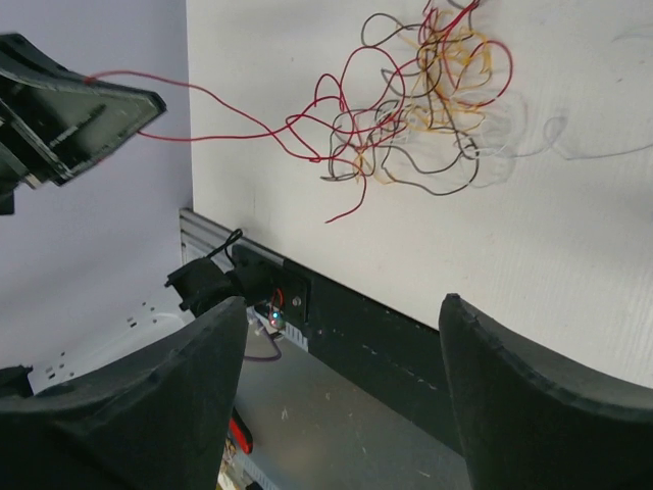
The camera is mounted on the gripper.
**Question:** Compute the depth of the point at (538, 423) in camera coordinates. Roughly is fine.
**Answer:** Around 7cm.

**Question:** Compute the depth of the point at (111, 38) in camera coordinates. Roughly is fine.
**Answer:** Around 73cm.

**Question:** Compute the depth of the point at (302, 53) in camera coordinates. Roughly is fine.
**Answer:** Around 55cm.

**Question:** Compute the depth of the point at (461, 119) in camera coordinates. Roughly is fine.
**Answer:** Around 41cm.

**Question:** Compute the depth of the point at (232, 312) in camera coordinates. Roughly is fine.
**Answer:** Around 13cm.

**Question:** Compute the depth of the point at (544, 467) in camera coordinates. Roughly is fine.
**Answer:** Around 7cm.

